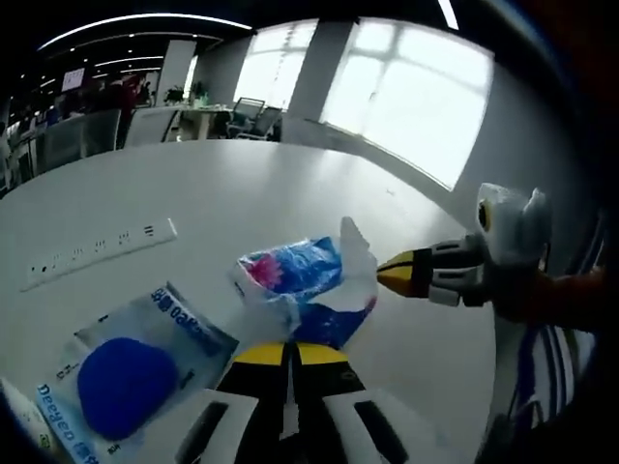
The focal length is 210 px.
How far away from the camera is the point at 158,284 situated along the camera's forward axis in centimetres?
18.9

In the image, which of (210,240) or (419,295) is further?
(210,240)

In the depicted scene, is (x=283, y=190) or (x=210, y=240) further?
(x=283, y=190)

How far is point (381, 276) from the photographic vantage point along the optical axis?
0.207 metres

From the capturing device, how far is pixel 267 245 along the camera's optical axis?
0.940ft

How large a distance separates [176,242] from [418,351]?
1.166 ft

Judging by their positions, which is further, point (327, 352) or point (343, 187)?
point (343, 187)

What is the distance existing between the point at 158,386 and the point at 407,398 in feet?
0.819

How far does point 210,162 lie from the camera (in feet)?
1.516

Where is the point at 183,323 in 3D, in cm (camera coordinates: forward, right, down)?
(16.5, -11.8, 8.0)

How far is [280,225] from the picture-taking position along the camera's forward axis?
32.8 centimetres

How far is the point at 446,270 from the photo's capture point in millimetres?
168

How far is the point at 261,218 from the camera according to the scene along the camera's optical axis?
33.0 cm

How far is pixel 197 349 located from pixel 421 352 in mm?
262

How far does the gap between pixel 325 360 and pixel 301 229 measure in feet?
0.862

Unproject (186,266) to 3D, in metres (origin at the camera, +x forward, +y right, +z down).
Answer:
(0.221, -0.144, 0.030)

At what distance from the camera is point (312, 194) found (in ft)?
1.468

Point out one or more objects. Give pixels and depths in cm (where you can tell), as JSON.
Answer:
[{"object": "blue soft tissue pack", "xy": [295, 275]}, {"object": "white power strip", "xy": [97, 251]}, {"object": "clear-and-blue wipes packet", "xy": [125, 372]}, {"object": "white table", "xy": [233, 184], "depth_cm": 40.1}, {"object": "white tissue", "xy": [356, 254]}]
